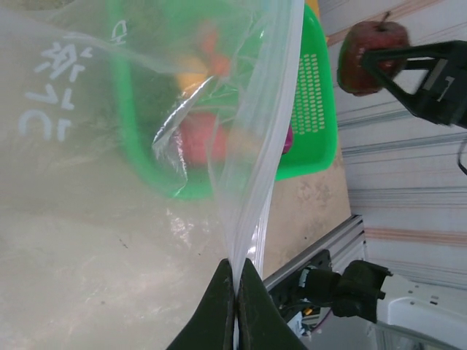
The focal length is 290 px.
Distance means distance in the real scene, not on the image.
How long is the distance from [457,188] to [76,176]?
73.0cm

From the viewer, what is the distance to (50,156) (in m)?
0.27

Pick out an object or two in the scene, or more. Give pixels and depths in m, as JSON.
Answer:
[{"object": "zip-top bag", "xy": [110, 220], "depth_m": 0.310}]

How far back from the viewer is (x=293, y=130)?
49.8cm

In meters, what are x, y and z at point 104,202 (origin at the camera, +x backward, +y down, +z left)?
(-0.307, 0.032, 0.136)

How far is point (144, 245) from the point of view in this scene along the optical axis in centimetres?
33.6

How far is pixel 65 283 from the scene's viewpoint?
27.6 cm

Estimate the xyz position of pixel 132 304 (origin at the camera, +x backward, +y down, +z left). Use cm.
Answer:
(-32.1, 14.9, 11.2)

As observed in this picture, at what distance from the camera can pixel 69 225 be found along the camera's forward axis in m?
0.28

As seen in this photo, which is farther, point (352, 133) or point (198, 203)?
point (352, 133)

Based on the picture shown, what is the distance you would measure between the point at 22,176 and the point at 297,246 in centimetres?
45.9

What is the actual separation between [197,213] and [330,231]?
1.308 ft

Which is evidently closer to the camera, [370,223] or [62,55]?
[62,55]

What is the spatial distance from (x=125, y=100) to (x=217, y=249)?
226mm

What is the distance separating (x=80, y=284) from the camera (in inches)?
11.22

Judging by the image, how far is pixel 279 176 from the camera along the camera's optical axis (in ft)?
1.25

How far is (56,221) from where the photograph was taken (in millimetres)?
274

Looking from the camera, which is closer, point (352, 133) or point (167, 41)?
point (167, 41)
